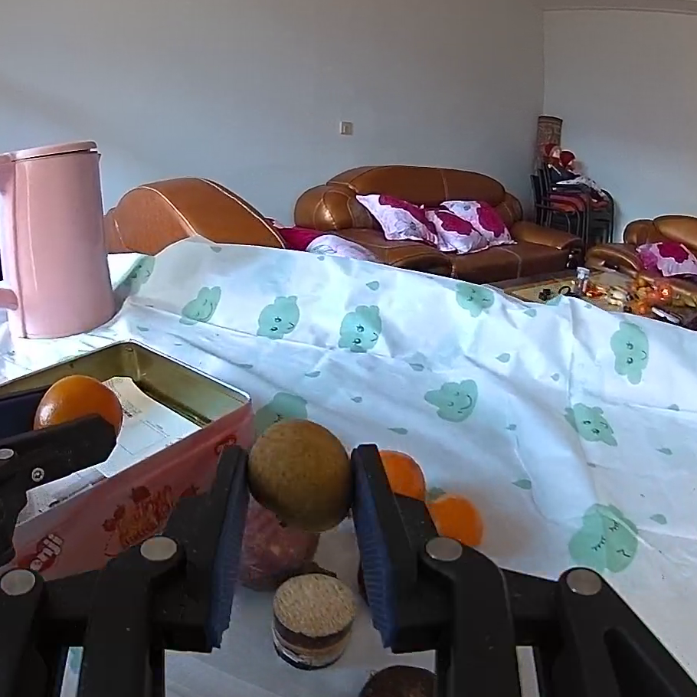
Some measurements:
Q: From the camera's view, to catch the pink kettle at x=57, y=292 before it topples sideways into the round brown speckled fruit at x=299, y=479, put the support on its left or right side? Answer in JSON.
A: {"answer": "right"}
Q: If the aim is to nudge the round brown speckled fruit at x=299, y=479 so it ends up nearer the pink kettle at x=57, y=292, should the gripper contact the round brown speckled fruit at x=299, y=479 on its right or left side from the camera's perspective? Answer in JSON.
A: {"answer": "right"}
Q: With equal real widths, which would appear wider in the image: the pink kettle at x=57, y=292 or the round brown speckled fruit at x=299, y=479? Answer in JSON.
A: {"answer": "the round brown speckled fruit"}
